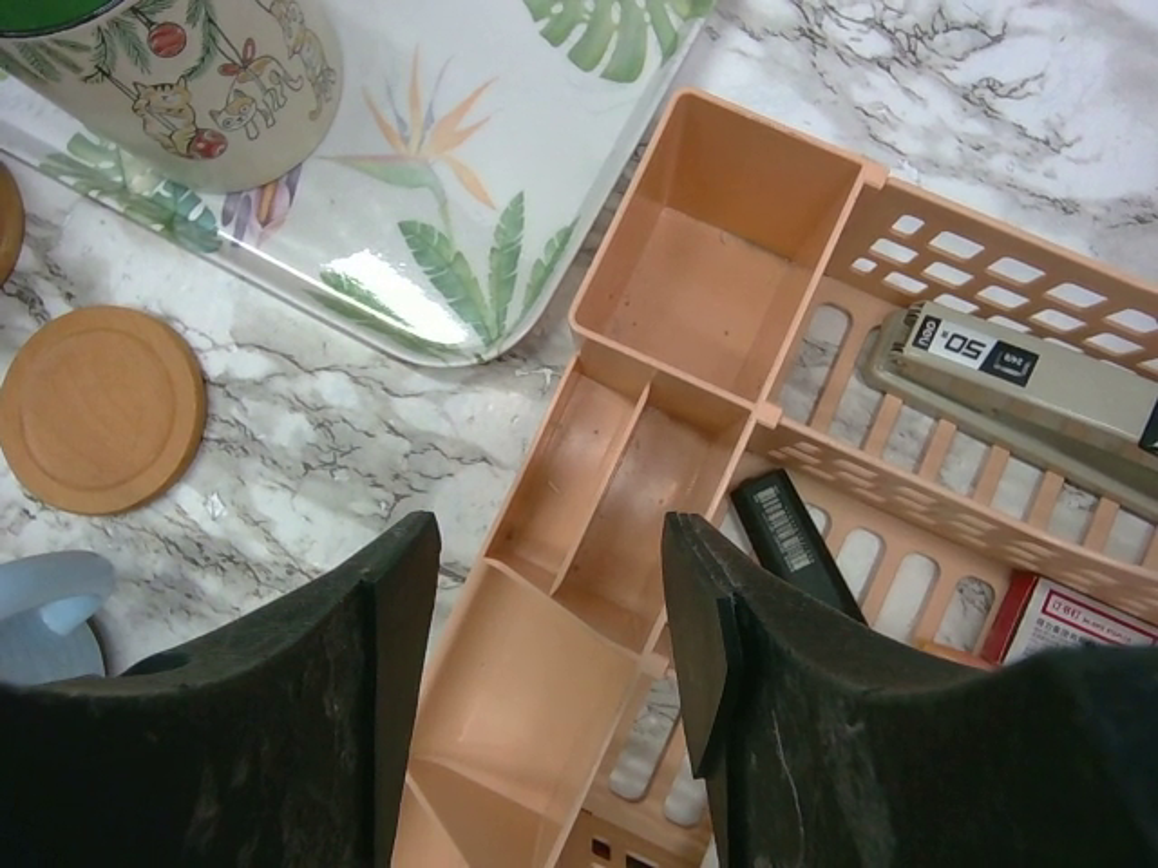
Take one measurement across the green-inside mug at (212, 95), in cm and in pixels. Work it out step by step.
Actual size ≈ 10.6 cm
Edges: (44, 95), (339, 95)
Size in the image = 339 − 44 = 295 px
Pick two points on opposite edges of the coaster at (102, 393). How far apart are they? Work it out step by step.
Actual size ≈ 8.9 cm
Edges: (103, 308), (103, 514)
Size in the image = 514 − 308 = 206 px
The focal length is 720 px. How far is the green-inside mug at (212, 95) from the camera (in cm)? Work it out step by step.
Distance from the camera = focal length × actual size ÷ size in the image = 720 × 10.6 ÷ 295 = 25.9 cm
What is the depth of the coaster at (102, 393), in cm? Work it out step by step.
Distance from the camera = focal length × actual size ÷ size in the image = 720 × 8.9 ÷ 206 = 31.1 cm
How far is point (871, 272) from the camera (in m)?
0.28
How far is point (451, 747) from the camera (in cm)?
26.3
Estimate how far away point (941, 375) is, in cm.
26.0
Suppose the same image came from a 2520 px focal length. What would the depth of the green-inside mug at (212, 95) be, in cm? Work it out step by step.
Distance from the camera = focal length × actual size ÷ size in the image = 2520 × 10.6 ÷ 295 = 90.5 cm
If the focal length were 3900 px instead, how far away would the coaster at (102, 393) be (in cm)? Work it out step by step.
Distance from the camera = focal length × actual size ÷ size in the image = 3900 × 8.9 ÷ 206 = 168.5 cm
